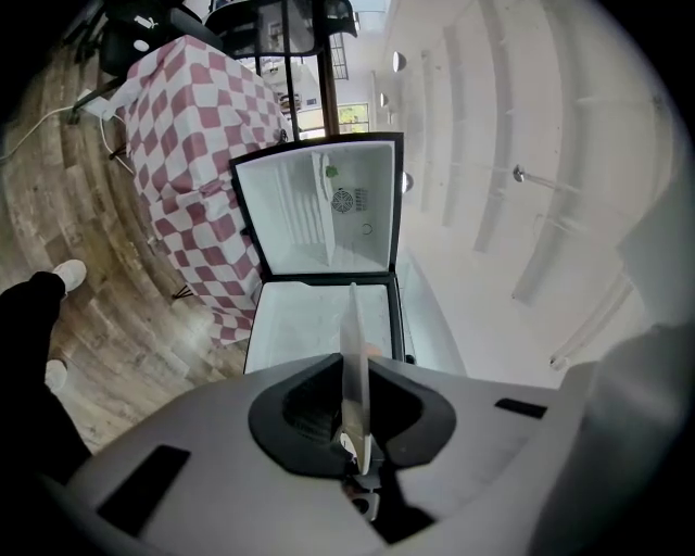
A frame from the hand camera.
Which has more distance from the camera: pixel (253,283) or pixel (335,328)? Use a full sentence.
In terms of distance to the camera, between pixel (335,328) and pixel (253,283) the larger belongs to pixel (253,283).
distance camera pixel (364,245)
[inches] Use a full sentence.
Pixel (364,245) appears at a camera distance of 25.6 inches.
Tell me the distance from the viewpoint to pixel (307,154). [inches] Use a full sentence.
The scene depth at pixel (307,154) is 14.2 inches.
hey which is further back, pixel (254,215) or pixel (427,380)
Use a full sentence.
Depth comparison of pixel (254,215) and pixel (427,380): the farther is pixel (254,215).
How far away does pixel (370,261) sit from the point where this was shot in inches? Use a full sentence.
In camera coordinates, pixel (370,261) has a depth of 22.3 inches.
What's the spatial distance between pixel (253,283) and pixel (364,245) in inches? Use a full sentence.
Measured point to point, pixel (253,283) and pixel (364,245) are 17.3 inches apart.
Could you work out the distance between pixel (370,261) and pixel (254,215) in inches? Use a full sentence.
The actual distance between pixel (370,261) and pixel (254,215) is close to 16.1 inches.
